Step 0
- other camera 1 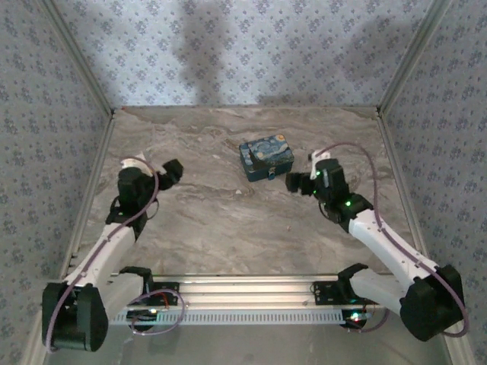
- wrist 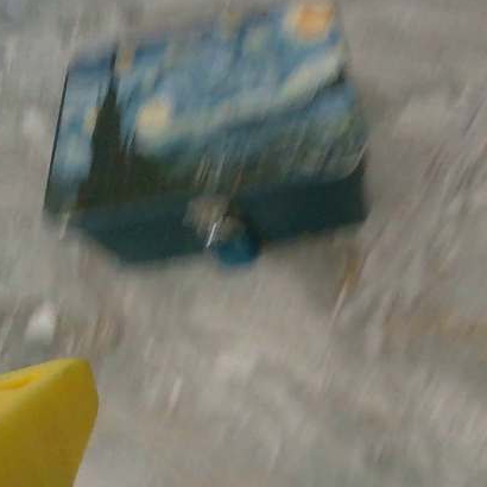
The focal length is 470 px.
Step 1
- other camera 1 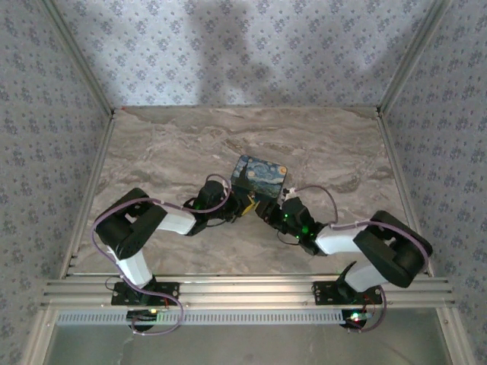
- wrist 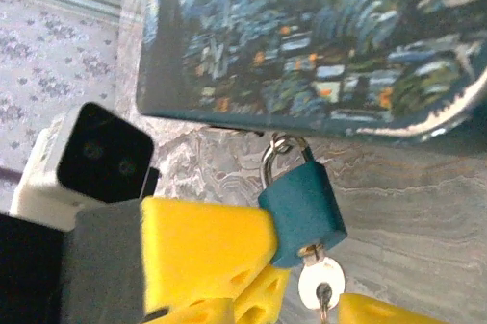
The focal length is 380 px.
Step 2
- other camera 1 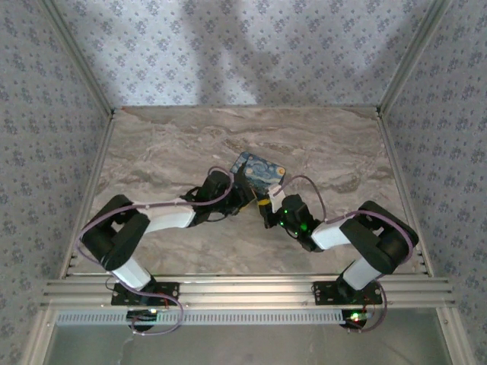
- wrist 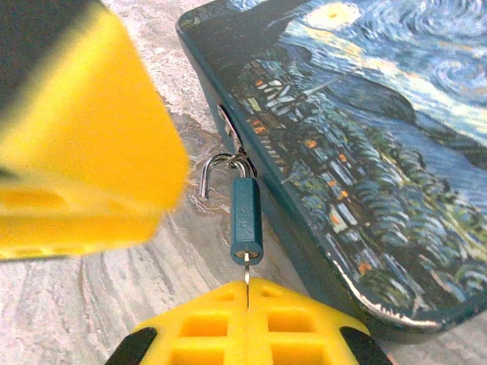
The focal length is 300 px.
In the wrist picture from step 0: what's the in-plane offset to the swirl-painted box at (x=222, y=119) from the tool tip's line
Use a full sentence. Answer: Aligning the claw with the swirl-painted box at (x=222, y=119) in the tool frame takes 4.7 cm left and 0.5 cm up.
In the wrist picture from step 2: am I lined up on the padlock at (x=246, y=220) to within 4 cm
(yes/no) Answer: yes
